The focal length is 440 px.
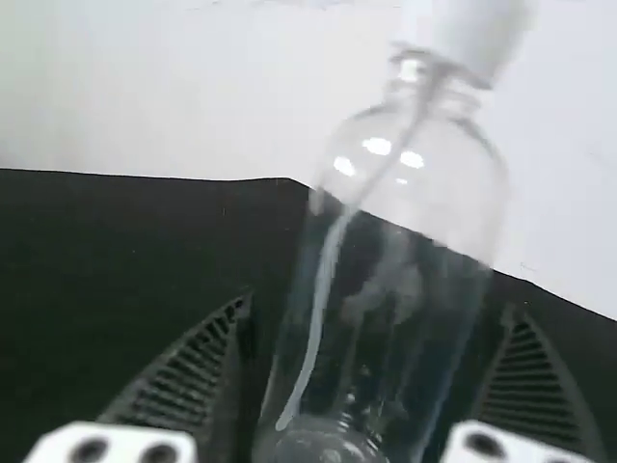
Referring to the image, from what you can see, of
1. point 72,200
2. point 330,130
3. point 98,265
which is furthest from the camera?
point 330,130

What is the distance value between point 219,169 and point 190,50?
8.15 inches

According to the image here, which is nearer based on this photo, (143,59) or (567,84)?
(567,84)

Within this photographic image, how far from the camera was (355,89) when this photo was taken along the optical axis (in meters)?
0.46

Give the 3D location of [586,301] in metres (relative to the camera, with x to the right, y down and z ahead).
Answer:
(0.202, 0.053, 0.313)

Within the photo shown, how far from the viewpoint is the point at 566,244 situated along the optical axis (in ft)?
1.06

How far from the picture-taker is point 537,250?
0.34 metres

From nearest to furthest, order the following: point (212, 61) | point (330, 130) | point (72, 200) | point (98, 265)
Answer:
point (98, 265), point (72, 200), point (330, 130), point (212, 61)

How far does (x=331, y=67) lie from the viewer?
478mm

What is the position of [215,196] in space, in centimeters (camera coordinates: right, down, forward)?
(-7.0, -2.5, 34.9)

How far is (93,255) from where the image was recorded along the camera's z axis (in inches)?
8.85

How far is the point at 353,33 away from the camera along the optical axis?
45.5 cm

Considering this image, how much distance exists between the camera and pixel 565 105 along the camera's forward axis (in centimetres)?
32.0

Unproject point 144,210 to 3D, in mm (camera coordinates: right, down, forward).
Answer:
(-105, -11, 292)

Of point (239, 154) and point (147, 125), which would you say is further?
point (147, 125)

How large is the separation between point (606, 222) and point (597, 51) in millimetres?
119

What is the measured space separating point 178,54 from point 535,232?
612 millimetres

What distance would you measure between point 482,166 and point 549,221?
0.226 ft

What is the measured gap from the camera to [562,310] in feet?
0.94

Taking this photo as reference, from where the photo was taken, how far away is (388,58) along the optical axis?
430 millimetres

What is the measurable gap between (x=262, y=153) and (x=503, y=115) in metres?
0.30

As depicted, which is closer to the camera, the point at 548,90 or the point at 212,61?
the point at 548,90

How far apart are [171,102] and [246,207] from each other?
48.6cm
